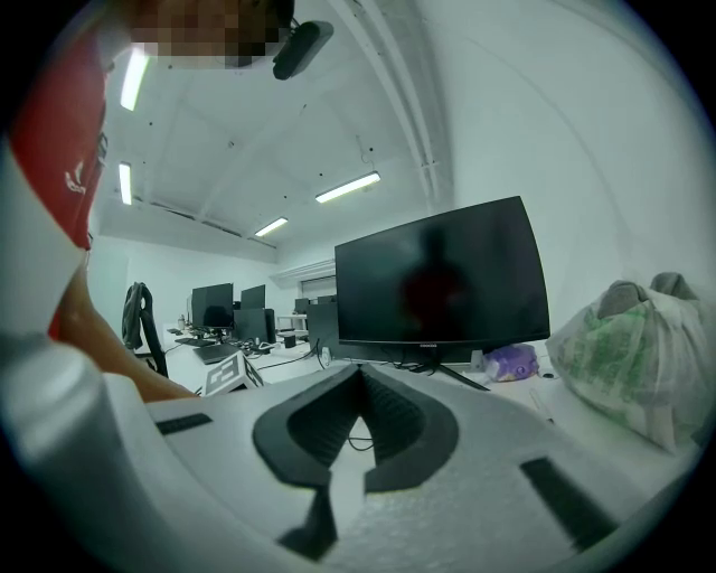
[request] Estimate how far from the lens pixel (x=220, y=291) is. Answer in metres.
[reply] Roughly 1.139 metres.
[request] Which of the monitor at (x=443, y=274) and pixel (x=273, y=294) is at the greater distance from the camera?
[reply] Pixel (x=273, y=294) is the farther one.
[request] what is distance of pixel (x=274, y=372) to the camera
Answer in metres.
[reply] Approximately 0.565 metres.
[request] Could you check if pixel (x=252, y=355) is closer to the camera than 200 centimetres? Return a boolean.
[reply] true
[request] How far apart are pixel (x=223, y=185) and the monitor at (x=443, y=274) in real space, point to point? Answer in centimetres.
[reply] About 416.8 centimetres apart.
